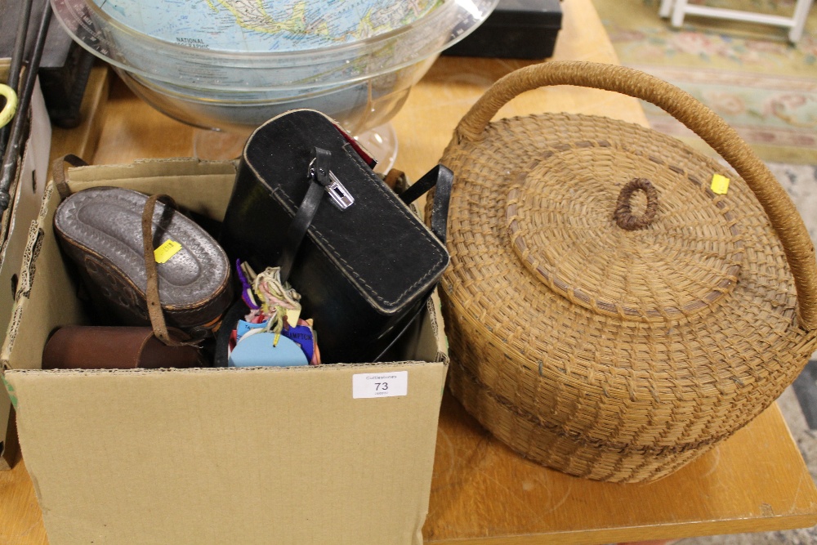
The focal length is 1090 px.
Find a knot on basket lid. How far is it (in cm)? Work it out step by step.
Location: (627, 207)
Opposite edges: (625, 230), (647, 180)
Apparent span = √((647 - 625)² + (230 - 180)²) = 55 px
Real span ≈ 4.4 cm
Depth = focal length × real span / apparent span = 1090 × 4.4 / 55 = 87.2 cm
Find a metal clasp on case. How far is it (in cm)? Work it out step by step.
Location: (333, 188)
Opposite edges: (309, 164), (350, 205)
Apparent span = √((350 - 309)² + (205 - 164)²) = 58 px
Real span ≈ 4.5 cm
Depth = focal length × real span / apparent span = 1090 × 4.5 / 58 = 84.6 cm
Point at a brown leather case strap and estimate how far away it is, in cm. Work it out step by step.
Location: (154, 275)
Opposite edges: (149, 197), (163, 342)
Apparent span = √((163 - 149)² + (342 - 197)²) = 146 px
Real span ≈ 11.2 cm
Depth = focal length × real span / apparent span = 1090 × 11.2 / 146 = 83.6 cm
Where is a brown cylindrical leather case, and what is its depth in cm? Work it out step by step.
Location: (114, 350)
Opposite edges: (46, 346), (199, 355)
Apparent span = √((199 - 46)² + (355 - 346)²) = 153 px
Real span ≈ 11.8 cm
Depth = focal length × real span / apparent span = 1090 × 11.8 / 153 = 84.1 cm
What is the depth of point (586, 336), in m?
0.829
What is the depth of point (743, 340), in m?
0.828
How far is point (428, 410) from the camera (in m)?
0.790
